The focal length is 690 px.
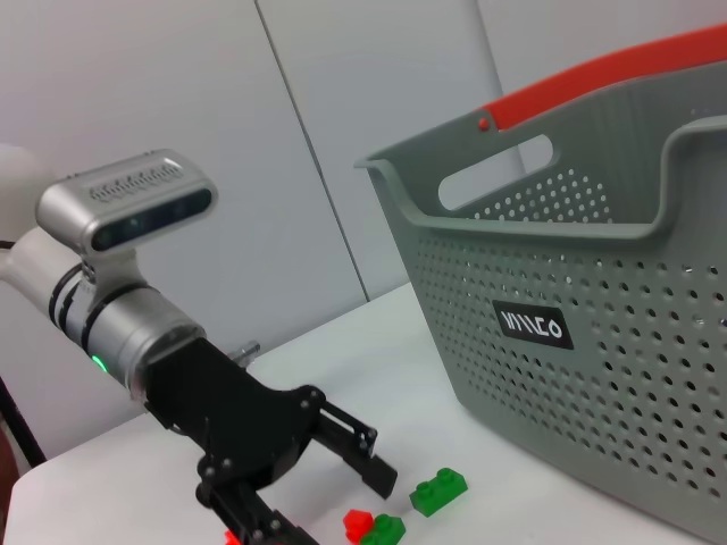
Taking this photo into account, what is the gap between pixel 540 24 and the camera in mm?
727

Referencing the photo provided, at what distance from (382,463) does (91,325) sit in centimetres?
19.0

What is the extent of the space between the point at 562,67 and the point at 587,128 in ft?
0.67

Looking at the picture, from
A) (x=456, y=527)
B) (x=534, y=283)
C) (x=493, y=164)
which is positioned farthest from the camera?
(x=493, y=164)

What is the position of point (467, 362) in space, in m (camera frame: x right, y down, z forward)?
(0.062, 0.056, 0.441)

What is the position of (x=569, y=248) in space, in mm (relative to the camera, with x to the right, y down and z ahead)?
(85, -12, 293)

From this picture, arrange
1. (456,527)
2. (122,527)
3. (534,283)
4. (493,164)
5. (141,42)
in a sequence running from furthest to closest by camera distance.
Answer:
(493,164) > (141,42) > (122,527) > (456,527) > (534,283)

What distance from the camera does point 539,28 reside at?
0.73 metres

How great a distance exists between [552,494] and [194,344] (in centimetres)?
22.4

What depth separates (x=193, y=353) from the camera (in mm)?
409

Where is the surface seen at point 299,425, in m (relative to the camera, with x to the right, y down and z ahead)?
(-0.039, 0.083, 0.379)

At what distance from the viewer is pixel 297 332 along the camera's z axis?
809 mm

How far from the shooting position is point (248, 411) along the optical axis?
0.38 m

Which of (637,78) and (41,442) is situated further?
(41,442)

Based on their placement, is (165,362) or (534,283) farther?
(165,362)

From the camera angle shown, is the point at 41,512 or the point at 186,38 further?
the point at 186,38

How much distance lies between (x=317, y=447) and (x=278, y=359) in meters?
0.23

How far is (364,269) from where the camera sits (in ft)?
2.71

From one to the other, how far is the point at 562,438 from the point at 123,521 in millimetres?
348

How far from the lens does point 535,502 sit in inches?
15.12

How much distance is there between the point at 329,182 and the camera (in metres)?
0.79

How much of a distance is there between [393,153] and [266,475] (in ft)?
0.79

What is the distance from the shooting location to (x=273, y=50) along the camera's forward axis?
74.8 cm
